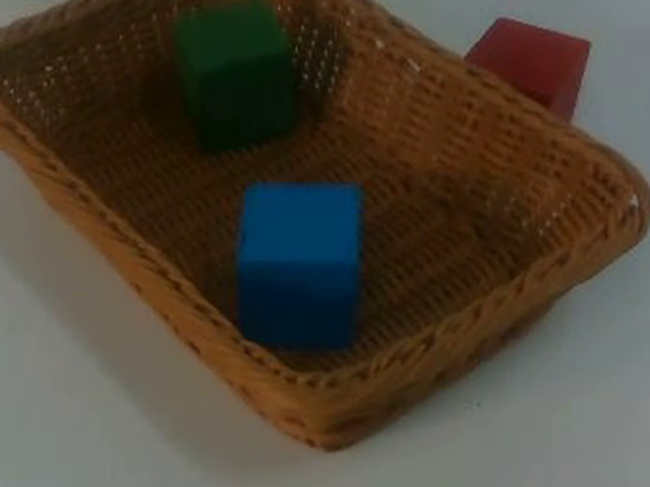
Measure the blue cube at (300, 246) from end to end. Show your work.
Physical size ≈ 6.9 cm
Edge pixels: (297, 349), (302, 185)
Size in pixels = √((302 − 297)² + (349 − 185)²) = 164 px
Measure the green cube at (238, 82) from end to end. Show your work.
Physical size ≈ 6.8 cm
Edge pixels: (223, 5), (251, 143)
Size in pixels = √((251 − 223)² + (143 − 5)²) = 141 px
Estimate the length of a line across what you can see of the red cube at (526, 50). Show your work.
Physical size ≈ 5.2 cm
Edge pixels: (489, 28), (580, 82)
Size in pixels = √((580 − 489)² + (82 − 28)²) = 106 px
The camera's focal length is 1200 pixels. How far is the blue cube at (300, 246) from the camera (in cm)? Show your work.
Distance = focal length × physical size ÷ size in pixels = 1200 × 6.9 ÷ 164 = 50.5 cm
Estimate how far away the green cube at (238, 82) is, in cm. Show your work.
Distance = focal length × physical size ÷ size in pixels = 1200 × 6.8 ÷ 141 = 57.9 cm
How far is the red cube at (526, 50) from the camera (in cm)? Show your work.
Distance = focal length × physical size ÷ size in pixels = 1200 × 5.2 ÷ 106 = 58.9 cm
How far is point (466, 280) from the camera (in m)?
0.538
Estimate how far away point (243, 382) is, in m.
0.468
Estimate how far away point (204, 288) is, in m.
0.547
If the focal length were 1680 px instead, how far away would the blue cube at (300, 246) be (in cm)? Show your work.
Distance = focal length × physical size ÷ size in pixels = 1680 × 6.9 ÷ 164 = 70.7 cm
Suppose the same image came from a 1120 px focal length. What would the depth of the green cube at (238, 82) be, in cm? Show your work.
Distance = focal length × physical size ÷ size in pixels = 1120 × 6.8 ÷ 141 = 54.0 cm
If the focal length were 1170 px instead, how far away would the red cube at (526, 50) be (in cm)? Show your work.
Distance = focal length × physical size ÷ size in pixels = 1170 × 5.2 ÷ 106 = 57.4 cm
